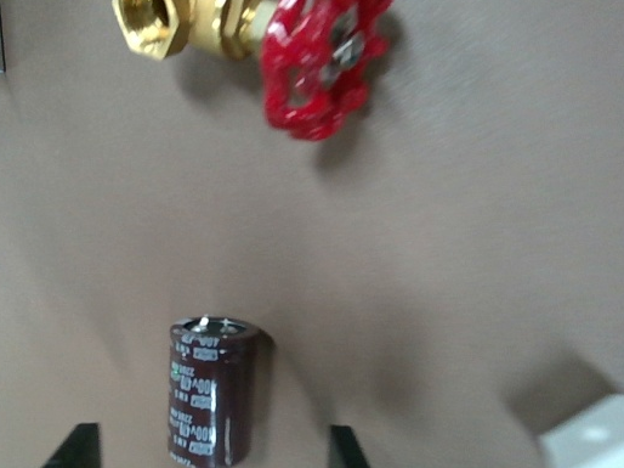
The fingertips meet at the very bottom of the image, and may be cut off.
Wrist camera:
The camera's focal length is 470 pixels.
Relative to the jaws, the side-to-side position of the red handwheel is 1 inch right.
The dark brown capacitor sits 1 inch from the gripper's fingertips.
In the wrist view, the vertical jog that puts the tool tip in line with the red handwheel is 5 inches up.
